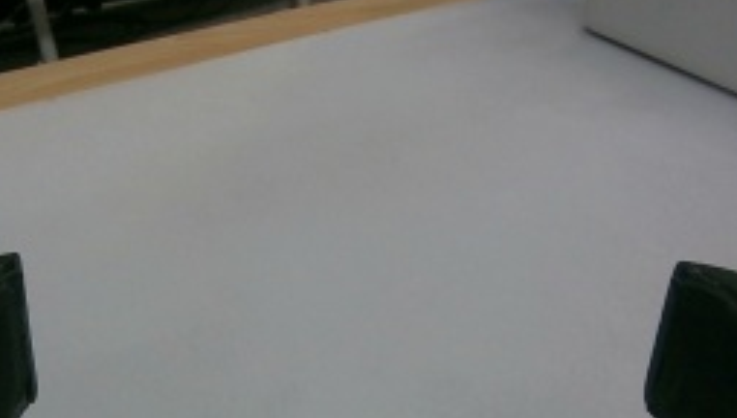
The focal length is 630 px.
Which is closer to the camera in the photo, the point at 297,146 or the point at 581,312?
the point at 581,312

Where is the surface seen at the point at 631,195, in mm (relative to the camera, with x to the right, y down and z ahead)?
(127, -6, 332)

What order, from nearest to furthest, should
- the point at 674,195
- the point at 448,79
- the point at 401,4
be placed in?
the point at 674,195 < the point at 448,79 < the point at 401,4

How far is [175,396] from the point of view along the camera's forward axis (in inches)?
8.34

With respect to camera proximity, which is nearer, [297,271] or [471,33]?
[297,271]

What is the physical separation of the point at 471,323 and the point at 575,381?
0.139 ft

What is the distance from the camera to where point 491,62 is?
0.443 m

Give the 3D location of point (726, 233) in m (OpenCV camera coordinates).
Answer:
(0.163, 0.012, 0.314)

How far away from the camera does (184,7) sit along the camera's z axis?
83.25 inches

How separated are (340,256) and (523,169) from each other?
0.120 m

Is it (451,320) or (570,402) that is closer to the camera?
(570,402)

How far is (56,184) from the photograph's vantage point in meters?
0.301

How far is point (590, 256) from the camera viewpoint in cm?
29.3

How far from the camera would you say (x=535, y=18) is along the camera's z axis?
0.507 metres

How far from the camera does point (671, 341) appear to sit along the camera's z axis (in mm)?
90

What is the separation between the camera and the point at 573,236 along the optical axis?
30.3 centimetres

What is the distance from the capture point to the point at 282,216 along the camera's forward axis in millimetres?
297

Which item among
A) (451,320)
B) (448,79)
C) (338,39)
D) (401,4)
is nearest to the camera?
(451,320)

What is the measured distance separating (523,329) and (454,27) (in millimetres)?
294

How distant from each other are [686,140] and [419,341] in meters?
0.223

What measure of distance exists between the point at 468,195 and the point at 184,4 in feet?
6.719

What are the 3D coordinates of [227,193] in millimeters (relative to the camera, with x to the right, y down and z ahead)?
(-70, -8, 307)

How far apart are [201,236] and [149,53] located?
24.7 centimetres
